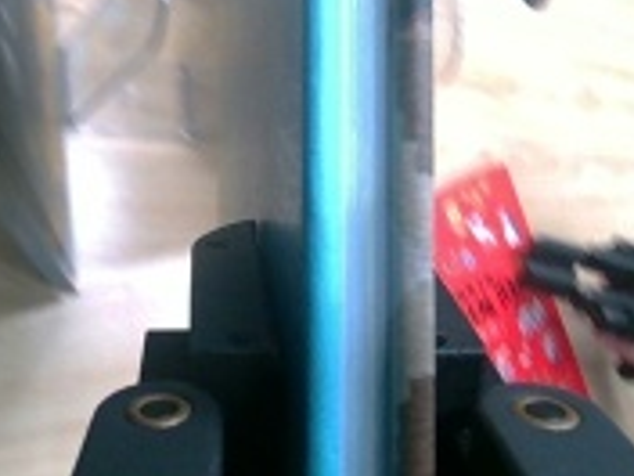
depth of the point at <448, 120>:
62.6 centimeters
sensor-to-book at <351, 113> distance:
7.4 centimeters
distance camera to the point at <178, 171>:
46.7 centimeters
